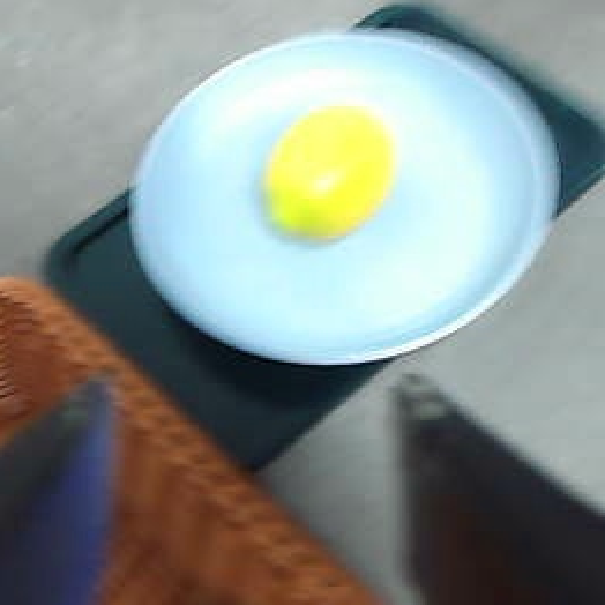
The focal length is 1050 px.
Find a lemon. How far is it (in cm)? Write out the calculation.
Location: (331, 169)
Opposite edges: (329, 107), (329, 238)
Apparent size = 238 − 107 = 131 px
True size ≈ 6.5 cm
Depth = focal length × true size / apparent size = 1050 × 6.5 / 131 = 52.1 cm
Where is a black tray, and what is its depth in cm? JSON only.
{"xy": [252, 405], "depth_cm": 47.5}
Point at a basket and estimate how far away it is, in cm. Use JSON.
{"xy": [213, 569], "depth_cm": 40.9}
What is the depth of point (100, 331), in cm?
51.0
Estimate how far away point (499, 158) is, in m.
0.527
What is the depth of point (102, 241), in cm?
54.3
